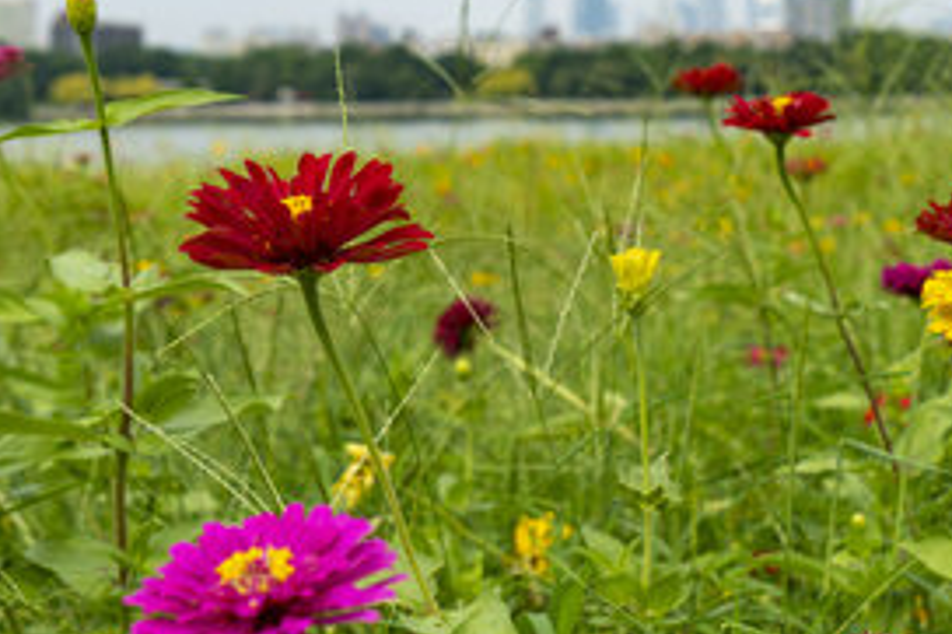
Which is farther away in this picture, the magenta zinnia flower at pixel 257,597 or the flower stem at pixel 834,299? The flower stem.
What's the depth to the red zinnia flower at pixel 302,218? 593mm.
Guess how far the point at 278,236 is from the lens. 592mm.
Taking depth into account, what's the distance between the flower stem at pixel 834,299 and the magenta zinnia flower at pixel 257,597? 530mm.
